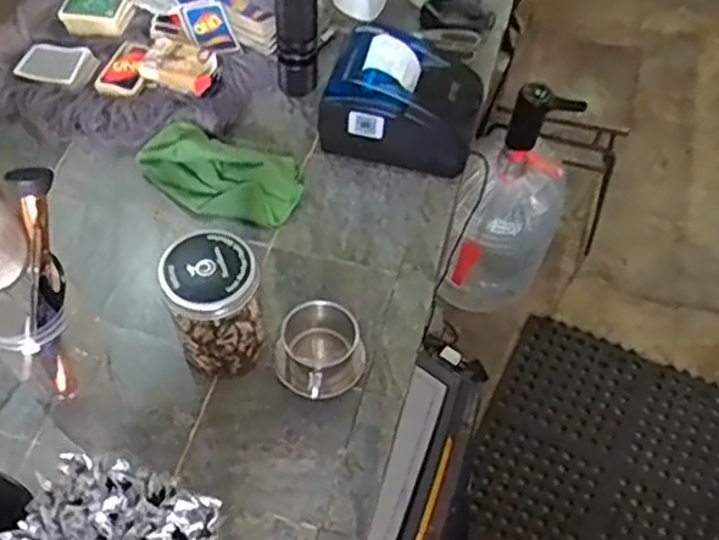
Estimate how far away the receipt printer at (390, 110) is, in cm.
83.2
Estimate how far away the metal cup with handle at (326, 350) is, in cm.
70.3
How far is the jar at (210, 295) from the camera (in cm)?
68.7
